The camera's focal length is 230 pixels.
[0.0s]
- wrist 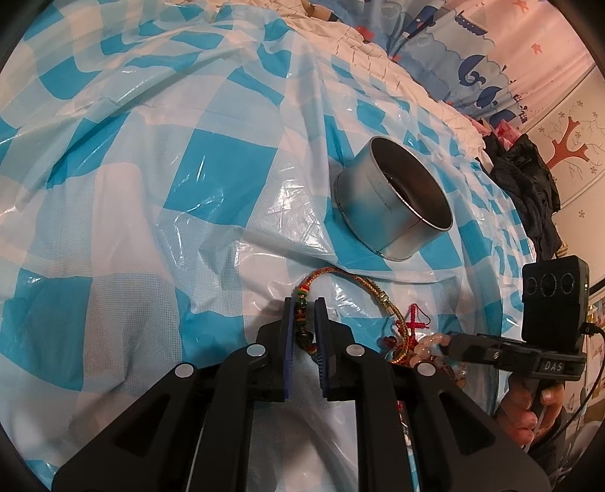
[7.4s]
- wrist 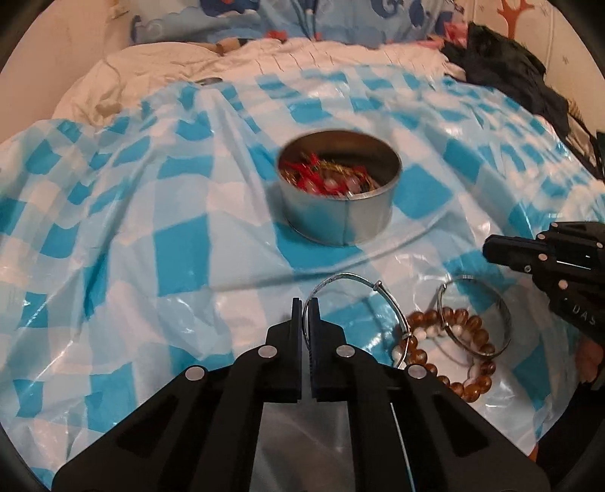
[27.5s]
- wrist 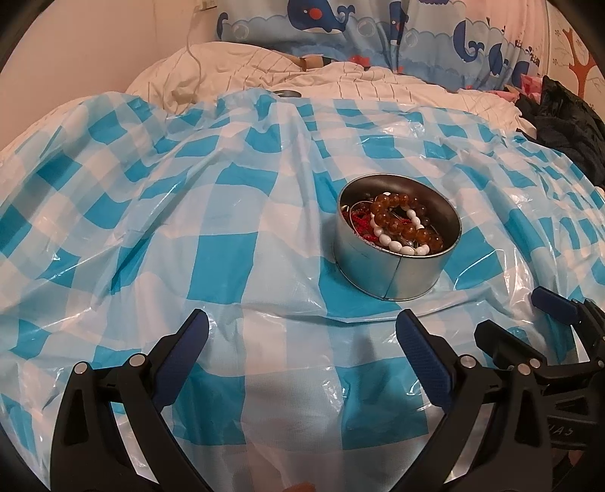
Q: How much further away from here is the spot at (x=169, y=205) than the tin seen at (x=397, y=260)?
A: Depth difference is 69 mm.
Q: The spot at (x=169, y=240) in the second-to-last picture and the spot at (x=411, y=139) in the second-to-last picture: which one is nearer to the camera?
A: The nearer one is the spot at (x=169, y=240) in the second-to-last picture.
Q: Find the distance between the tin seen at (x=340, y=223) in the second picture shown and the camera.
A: Around 160 mm.
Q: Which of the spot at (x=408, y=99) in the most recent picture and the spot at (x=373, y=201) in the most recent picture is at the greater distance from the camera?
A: The spot at (x=408, y=99) in the most recent picture is deeper.
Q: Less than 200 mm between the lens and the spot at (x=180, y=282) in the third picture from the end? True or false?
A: true
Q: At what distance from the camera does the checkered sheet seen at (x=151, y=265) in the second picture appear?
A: I'd say 162 mm.
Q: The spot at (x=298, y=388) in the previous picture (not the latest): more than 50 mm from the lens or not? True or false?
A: true
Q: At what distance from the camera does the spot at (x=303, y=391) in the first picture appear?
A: Looks like 93 mm.
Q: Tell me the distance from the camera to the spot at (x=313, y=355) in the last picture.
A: Maybe 133 mm.
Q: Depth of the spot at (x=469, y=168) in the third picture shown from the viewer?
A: That's 246 mm.
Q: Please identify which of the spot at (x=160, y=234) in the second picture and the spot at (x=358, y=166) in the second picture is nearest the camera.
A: Looks like the spot at (x=160, y=234) in the second picture.
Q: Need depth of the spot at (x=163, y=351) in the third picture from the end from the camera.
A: The camera is 72 mm from the spot at (x=163, y=351) in the third picture from the end.
